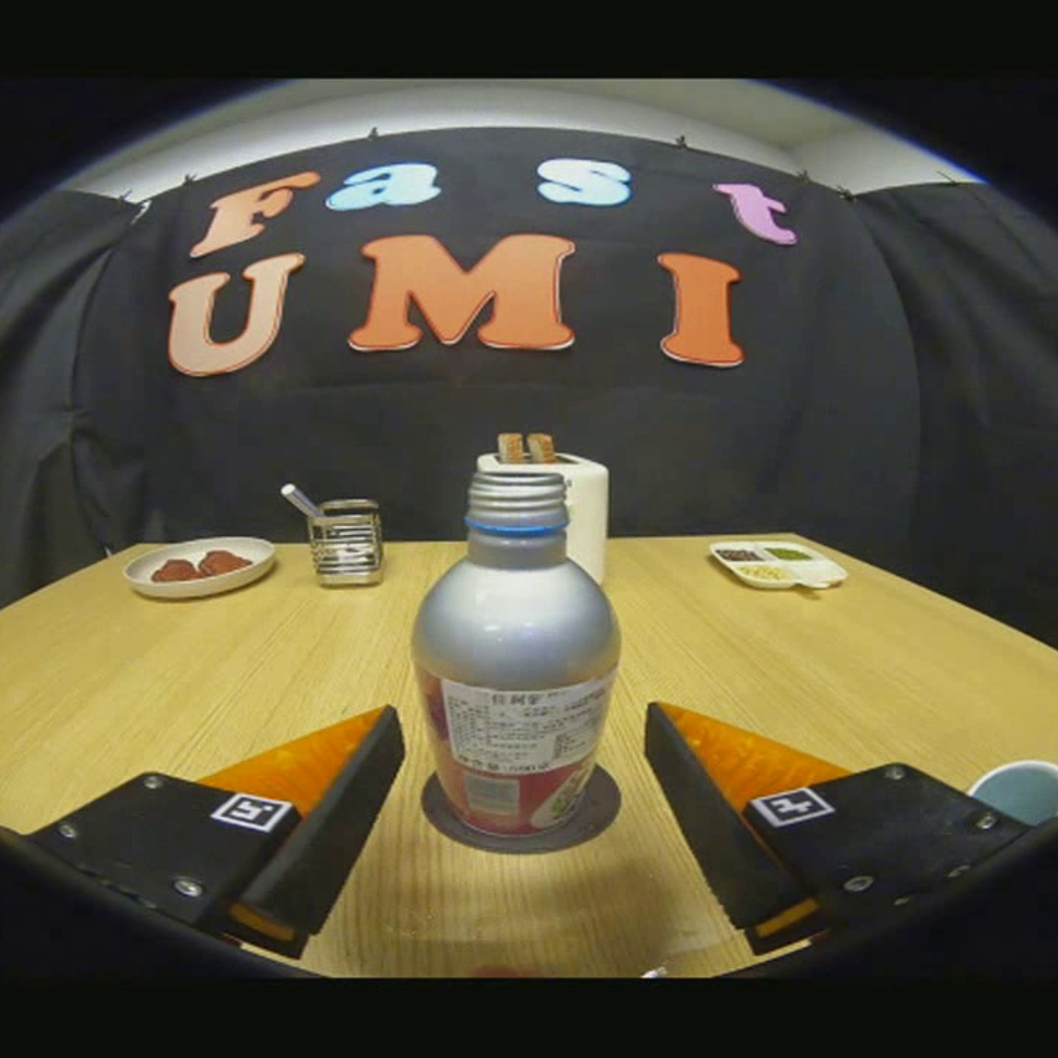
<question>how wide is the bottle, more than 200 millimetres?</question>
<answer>no</answer>
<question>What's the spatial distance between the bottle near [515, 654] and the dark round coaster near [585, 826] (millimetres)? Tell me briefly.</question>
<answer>Roughly 133 millimetres in a straight line.</answer>
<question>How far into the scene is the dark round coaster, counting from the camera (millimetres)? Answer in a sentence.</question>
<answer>It's roughly 193 millimetres from the lens.</answer>
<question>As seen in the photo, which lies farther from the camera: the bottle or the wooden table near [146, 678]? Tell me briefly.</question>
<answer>The wooden table, by depth.</answer>
